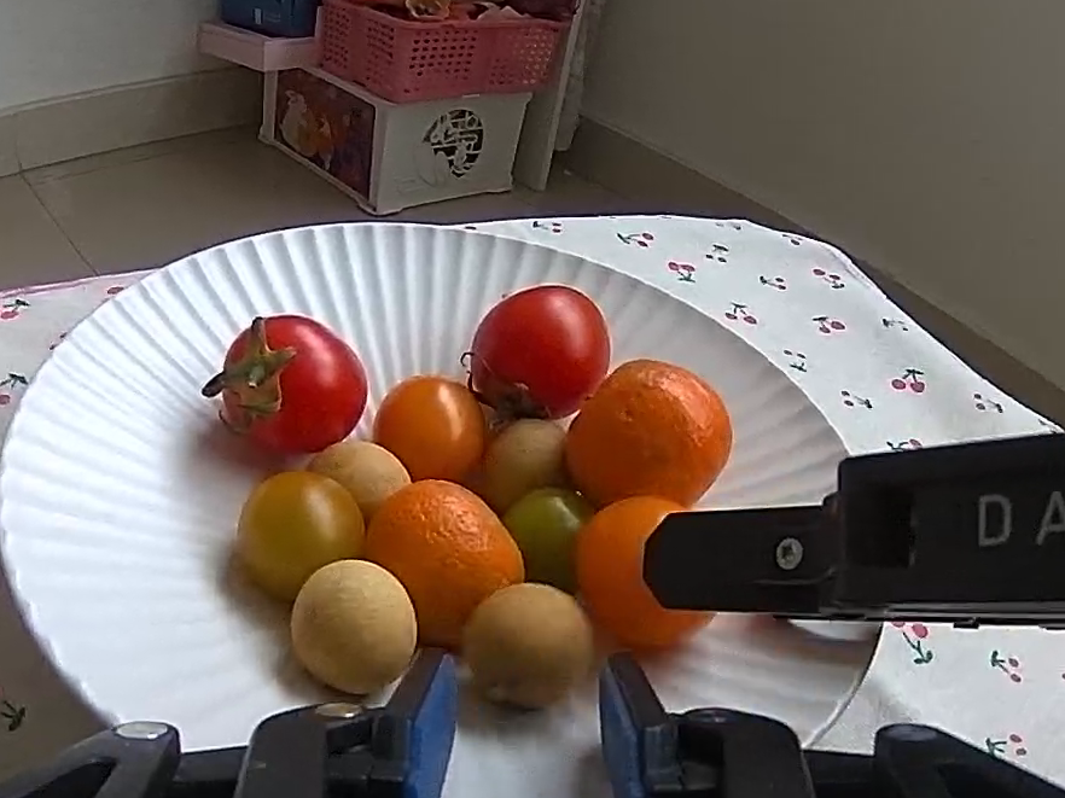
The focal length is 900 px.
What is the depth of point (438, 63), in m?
1.00
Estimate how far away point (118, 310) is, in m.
0.22
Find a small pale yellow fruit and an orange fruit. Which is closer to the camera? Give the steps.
Small pale yellow fruit: pixel (350, 624), depth ≈ 16.9 cm
Orange fruit: pixel (652, 434), depth ≈ 21.0 cm
Depths: 16.9 < 21.0
Closer to the camera: small pale yellow fruit
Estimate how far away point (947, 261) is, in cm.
97.0
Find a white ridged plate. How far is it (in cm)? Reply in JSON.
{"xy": [122, 477], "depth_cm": 19.6}
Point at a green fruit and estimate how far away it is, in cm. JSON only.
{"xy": [545, 520], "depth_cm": 21.2}
